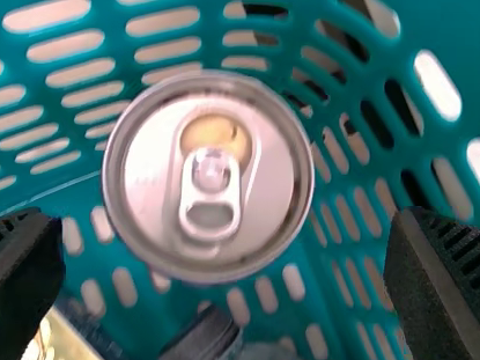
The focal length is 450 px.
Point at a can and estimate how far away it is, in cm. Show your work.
Position in the image: (207, 170)
Edges: (104, 195), (312, 159)
Span in the image = sqrt((312 - 104)^2 + (195 - 159)^2) = 211 px
Physical span: about 5.5 cm
Distance from the camera = focal length * physical span / span in the image = 450 * 5.5 / 211 = 11.7 cm
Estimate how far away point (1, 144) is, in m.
0.193
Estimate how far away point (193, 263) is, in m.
0.117
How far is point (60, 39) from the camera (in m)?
0.149
